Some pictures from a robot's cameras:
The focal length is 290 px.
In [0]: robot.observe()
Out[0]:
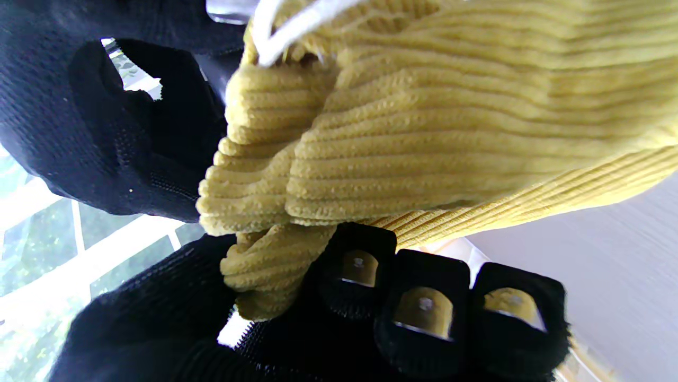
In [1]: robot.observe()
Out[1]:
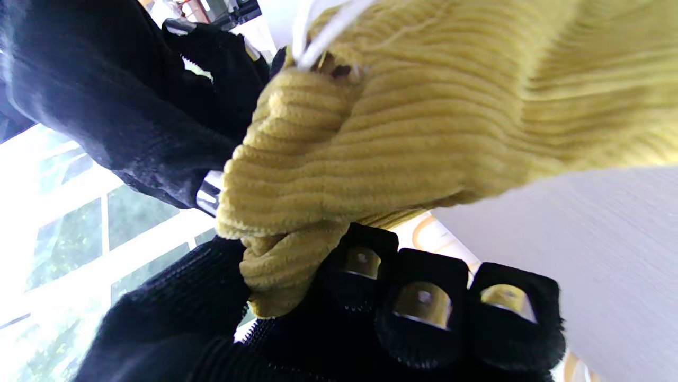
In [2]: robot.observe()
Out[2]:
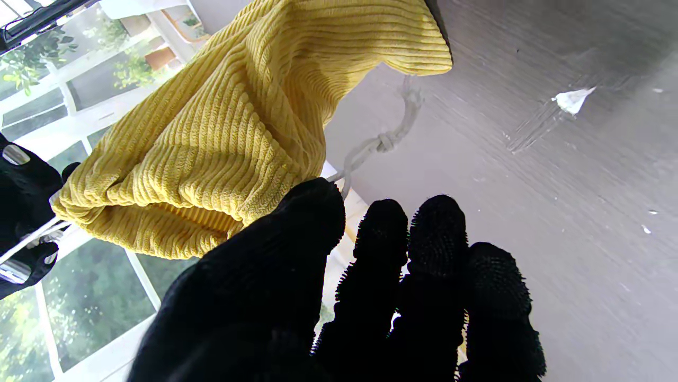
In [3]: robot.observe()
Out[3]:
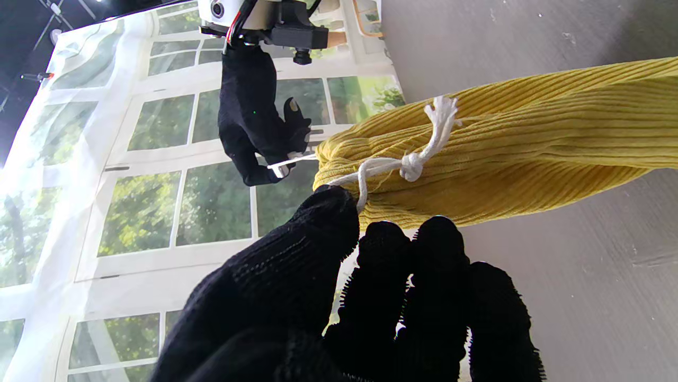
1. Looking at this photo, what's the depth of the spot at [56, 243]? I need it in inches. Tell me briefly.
Its depth is about 23.1 inches.
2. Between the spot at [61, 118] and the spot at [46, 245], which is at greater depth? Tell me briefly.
The spot at [61, 118] lies farther out.
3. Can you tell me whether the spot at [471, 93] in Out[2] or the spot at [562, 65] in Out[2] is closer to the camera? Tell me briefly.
The spot at [562, 65] in Out[2], by the look of it.
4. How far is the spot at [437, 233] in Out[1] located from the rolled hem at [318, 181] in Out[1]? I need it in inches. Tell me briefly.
My estimate is 18.6 inches.
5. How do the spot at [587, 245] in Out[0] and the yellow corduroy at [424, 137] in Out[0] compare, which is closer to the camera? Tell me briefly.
Going with the yellow corduroy at [424, 137] in Out[0].
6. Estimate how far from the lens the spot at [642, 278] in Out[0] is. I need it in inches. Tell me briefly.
Somewhere near 10.1 inches.
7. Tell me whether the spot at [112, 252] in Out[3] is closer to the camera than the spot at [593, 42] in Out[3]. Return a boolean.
false
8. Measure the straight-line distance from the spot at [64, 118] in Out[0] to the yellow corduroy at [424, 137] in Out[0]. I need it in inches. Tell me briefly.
Best guess: 4.5 inches.
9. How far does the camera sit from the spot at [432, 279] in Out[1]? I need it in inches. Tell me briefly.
Looks like 3.7 inches.
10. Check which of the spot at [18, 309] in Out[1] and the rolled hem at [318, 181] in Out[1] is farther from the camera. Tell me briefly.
the spot at [18, 309] in Out[1]
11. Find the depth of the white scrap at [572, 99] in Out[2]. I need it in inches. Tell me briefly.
Around 5.5 inches.
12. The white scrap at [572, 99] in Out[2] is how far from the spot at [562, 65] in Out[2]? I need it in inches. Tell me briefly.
It's about 0.7 inches.
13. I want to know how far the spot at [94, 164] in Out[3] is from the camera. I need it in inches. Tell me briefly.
The spot at [94, 164] in Out[3] sits about 26.6 inches away.
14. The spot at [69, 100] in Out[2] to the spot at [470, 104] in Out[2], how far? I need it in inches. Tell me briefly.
About 36.2 inches apart.
